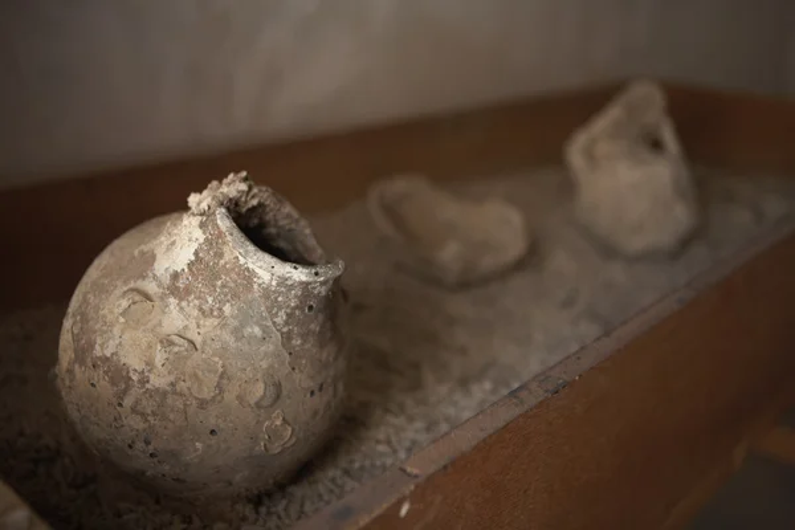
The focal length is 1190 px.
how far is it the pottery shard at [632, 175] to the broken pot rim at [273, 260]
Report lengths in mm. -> 587
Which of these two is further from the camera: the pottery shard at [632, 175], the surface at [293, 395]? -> pottery shard at [632, 175]
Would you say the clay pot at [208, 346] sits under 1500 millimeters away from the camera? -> yep
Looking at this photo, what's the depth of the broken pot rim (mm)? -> 725
